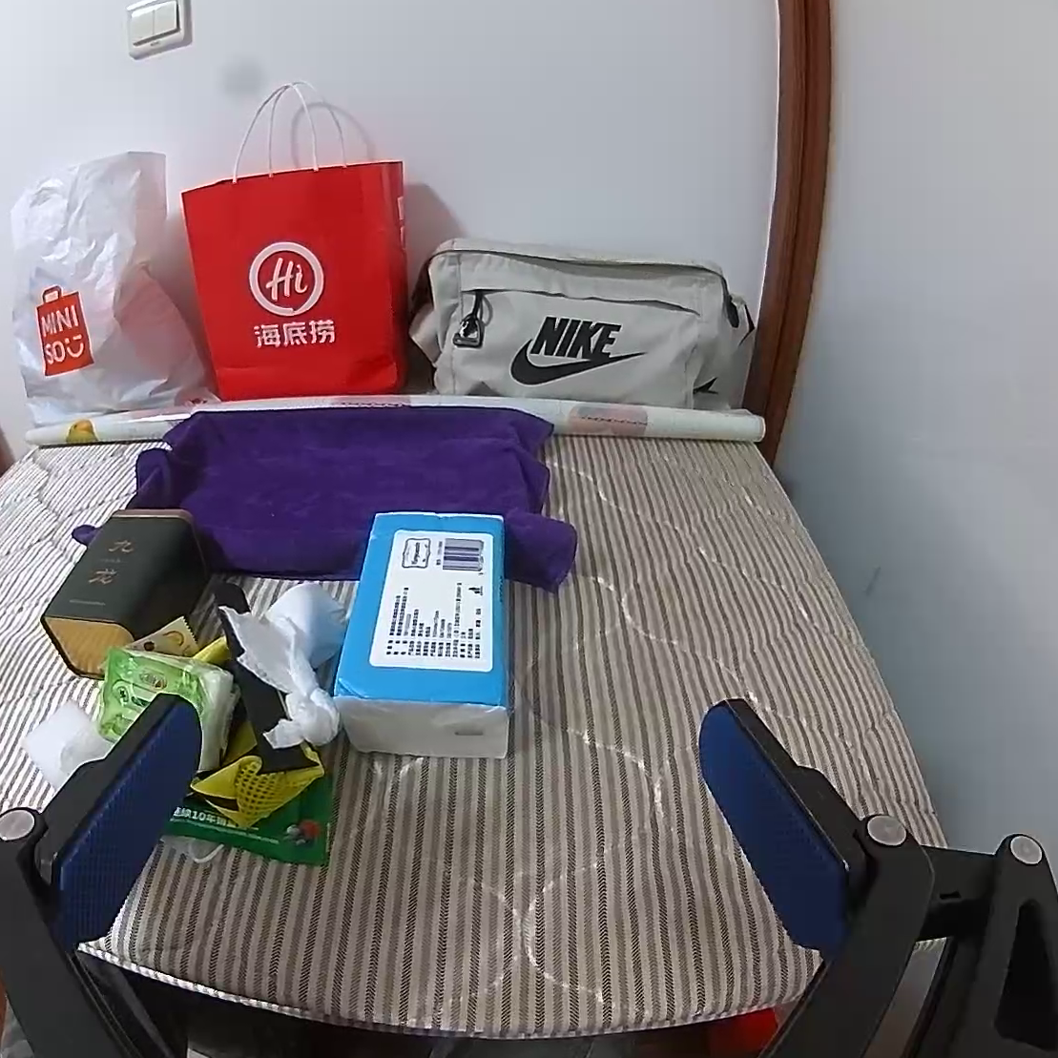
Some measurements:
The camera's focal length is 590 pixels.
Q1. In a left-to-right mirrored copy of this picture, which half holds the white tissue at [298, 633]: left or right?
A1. right

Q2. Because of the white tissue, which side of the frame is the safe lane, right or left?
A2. right

